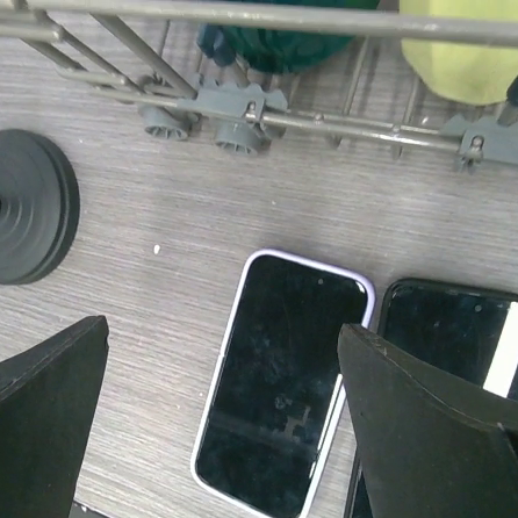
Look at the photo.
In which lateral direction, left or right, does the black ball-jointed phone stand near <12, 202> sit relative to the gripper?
Left
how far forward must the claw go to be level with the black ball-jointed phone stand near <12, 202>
~0.156 m
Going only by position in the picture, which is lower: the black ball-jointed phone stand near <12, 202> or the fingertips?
The fingertips
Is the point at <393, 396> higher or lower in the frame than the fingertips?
Lower
